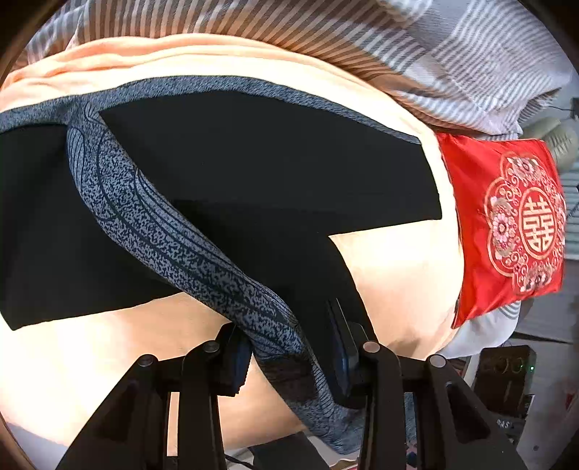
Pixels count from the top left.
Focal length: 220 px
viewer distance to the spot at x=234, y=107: 17.2 cm
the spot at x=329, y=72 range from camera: 22.4 cm
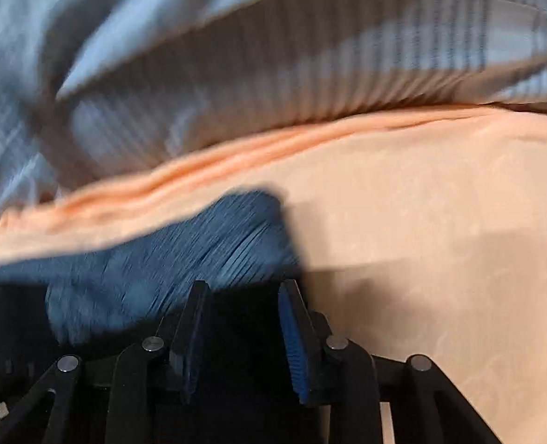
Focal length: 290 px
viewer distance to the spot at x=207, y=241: 18.8 cm
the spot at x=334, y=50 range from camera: 14.6 cm
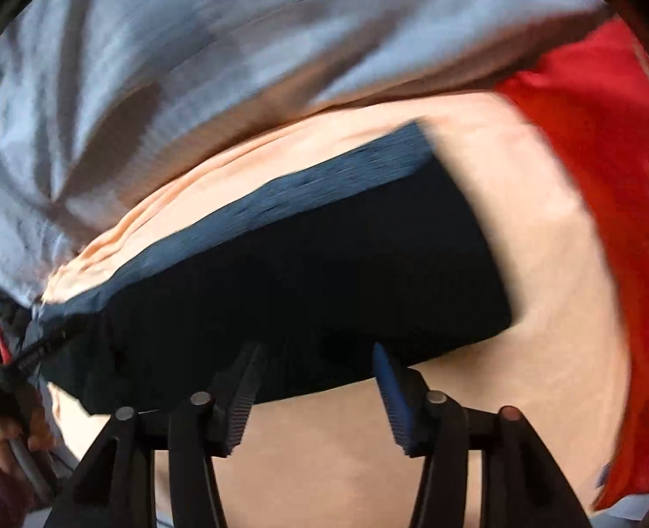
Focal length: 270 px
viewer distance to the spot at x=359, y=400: 15.4 cm
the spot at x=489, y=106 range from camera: 16.1 cm
